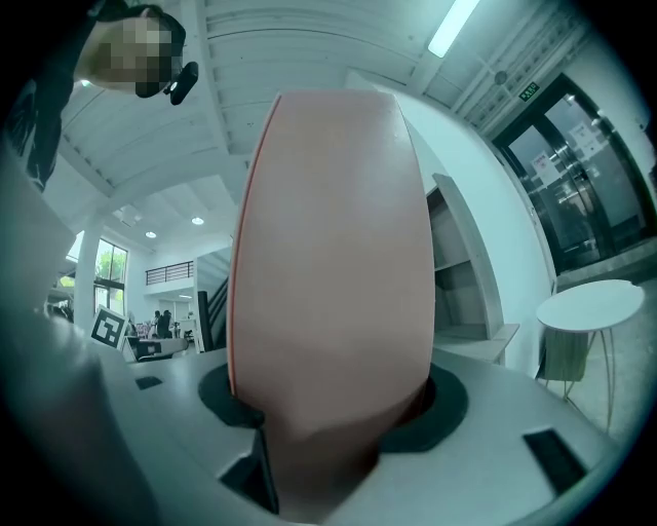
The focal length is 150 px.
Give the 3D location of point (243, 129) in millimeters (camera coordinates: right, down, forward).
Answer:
(-938, -1464, 1269)

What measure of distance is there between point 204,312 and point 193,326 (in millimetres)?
404

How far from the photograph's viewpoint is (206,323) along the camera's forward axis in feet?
8.162

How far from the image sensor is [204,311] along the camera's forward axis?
2529 millimetres

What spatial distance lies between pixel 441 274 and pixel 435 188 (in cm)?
38.9

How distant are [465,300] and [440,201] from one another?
0.440 metres

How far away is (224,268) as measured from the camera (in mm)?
4168

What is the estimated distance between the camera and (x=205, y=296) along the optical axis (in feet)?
8.691

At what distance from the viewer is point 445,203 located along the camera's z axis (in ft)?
1.836

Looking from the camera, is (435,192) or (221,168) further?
(221,168)

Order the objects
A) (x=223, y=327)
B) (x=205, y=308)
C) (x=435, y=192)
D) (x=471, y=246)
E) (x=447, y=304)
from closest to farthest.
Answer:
1. (x=471, y=246)
2. (x=435, y=192)
3. (x=447, y=304)
4. (x=205, y=308)
5. (x=223, y=327)

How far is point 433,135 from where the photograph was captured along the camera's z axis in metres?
0.623

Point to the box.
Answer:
(329, 277)

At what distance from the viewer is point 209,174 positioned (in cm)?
145.9

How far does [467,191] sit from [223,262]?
5.292 m

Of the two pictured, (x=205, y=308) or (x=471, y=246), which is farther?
(x=205, y=308)

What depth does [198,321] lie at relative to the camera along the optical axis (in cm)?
241.9

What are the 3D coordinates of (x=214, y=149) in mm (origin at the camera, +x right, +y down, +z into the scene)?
(-1349, -1331, 1329)
